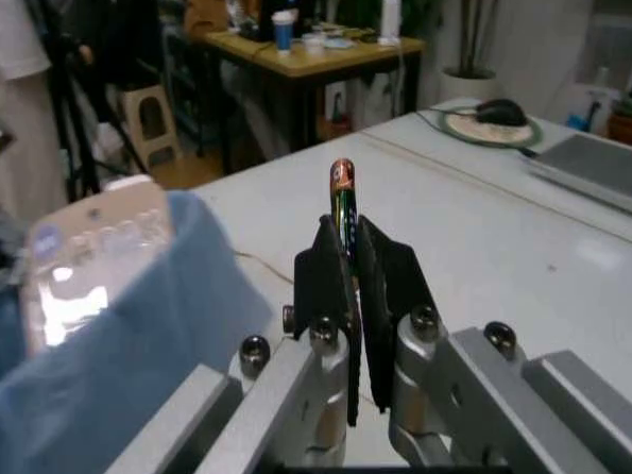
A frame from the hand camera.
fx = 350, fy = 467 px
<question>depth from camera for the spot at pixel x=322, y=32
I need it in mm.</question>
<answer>1865</answer>
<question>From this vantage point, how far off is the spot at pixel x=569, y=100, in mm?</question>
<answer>2075</answer>
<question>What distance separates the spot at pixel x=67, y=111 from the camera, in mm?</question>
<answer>1002</answer>
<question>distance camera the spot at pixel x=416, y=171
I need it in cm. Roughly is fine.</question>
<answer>62</answer>
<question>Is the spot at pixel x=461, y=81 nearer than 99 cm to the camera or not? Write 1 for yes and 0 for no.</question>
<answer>0</answer>
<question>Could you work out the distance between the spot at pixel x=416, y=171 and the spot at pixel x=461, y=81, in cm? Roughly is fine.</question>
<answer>186</answer>
